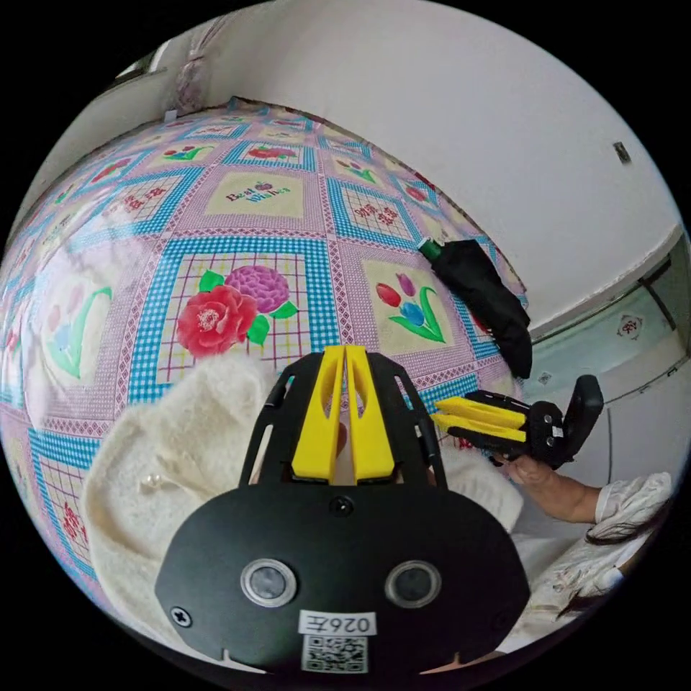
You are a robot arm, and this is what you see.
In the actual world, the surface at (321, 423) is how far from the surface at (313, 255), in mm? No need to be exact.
Somewhere around 232 millimeters.
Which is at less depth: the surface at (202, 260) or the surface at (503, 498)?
The surface at (202, 260), I think.
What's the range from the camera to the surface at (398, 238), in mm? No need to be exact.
Approximately 345 millimeters.
